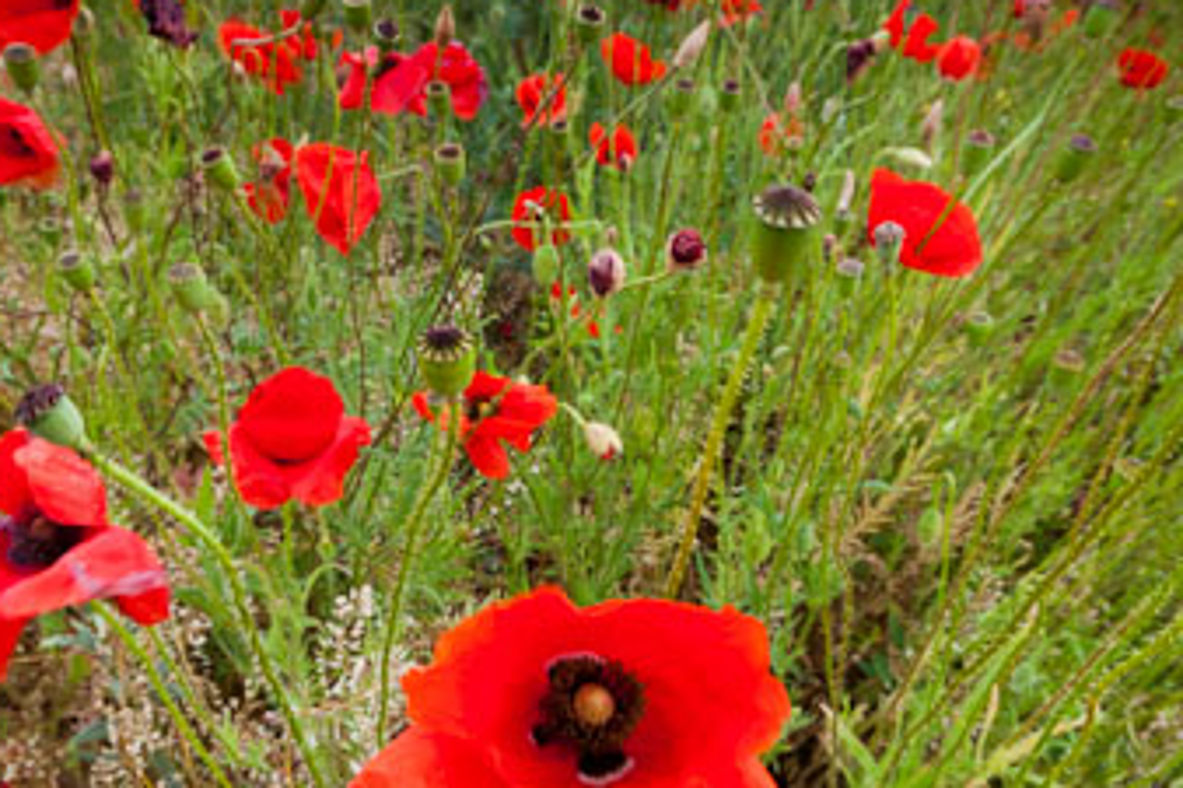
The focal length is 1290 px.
width of the black poppy center at pixel column 589, row 716 in scene: 1.8 centimeters
